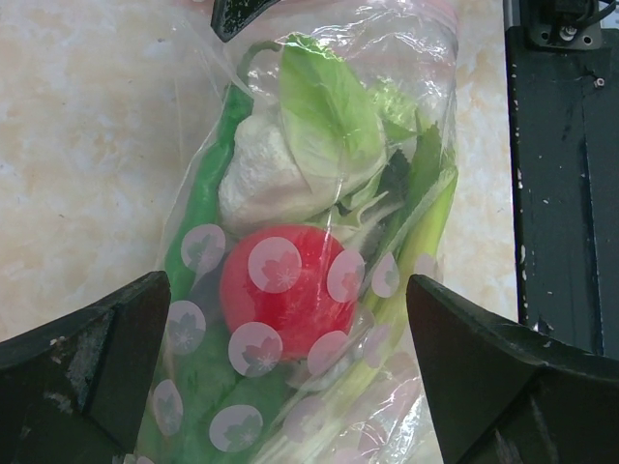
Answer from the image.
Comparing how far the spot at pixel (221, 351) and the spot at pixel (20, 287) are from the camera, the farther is the spot at pixel (20, 287).
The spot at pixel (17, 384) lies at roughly 6.4 cm from the camera.
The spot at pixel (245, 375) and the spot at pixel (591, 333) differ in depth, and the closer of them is the spot at pixel (245, 375).
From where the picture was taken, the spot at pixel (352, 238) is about 22.1 cm away.
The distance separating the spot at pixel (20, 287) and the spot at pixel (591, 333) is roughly 44.4 cm.
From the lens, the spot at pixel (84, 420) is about 8.7 cm away.
